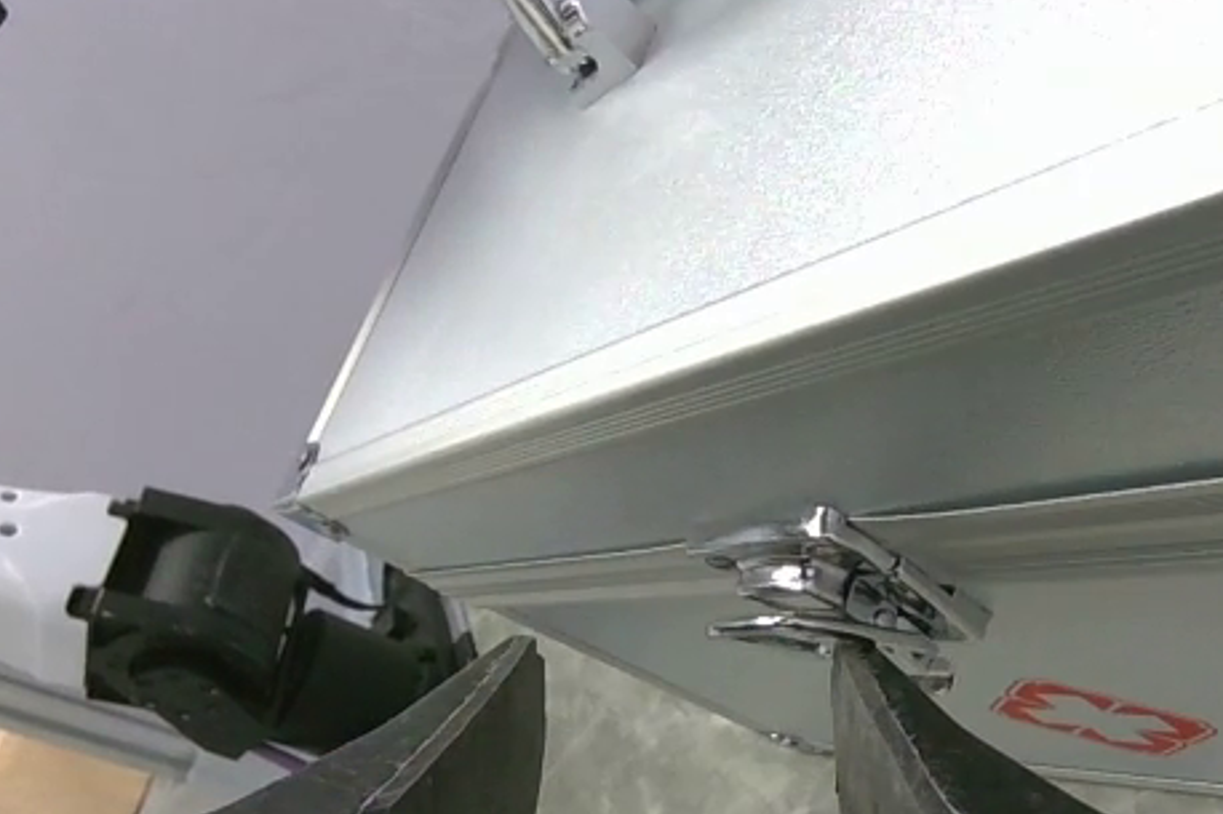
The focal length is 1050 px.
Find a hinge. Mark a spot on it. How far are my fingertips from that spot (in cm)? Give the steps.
Where the fingertips would meet: at (686, 661), depth ≈ 14.9 cm
Hinge: at (839, 588), depth ≈ 14.3 cm
Forward = object depth - fingertip depth = 14.3 - 14.9 = -0.6 cm
Right of the fingertips ≈ 2.1 cm
Down from the fingertips ≈ -1.1 cm
Total distance = sqrt(forward^2 + right^2 + down^2) = sqrt((-0.6)^2 + 2.1^2 + (-1.1)^2) = 2.4 cm
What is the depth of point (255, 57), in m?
0.598
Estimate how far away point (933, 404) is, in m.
0.104
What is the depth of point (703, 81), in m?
0.151
